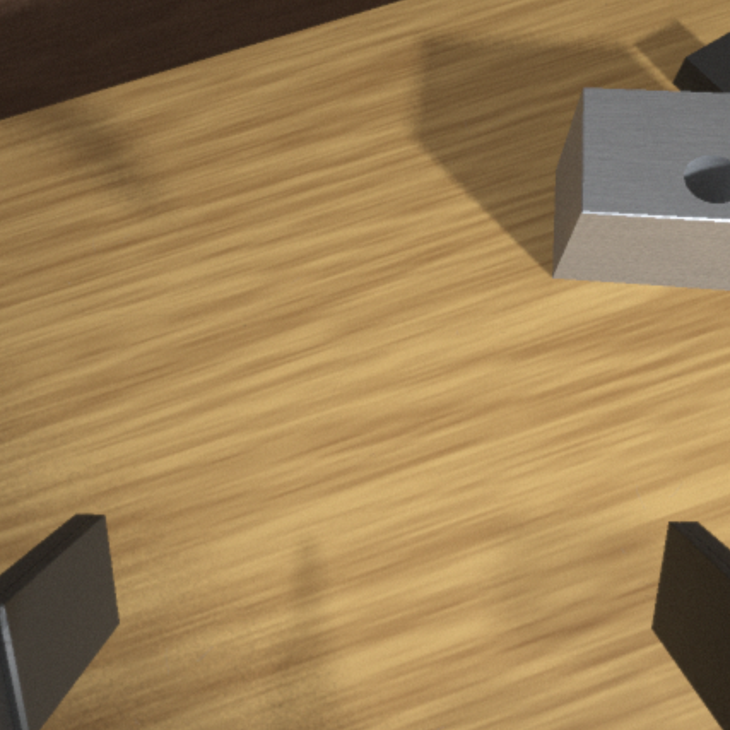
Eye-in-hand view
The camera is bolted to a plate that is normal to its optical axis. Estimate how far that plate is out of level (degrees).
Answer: 22
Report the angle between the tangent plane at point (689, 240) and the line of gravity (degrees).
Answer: 0
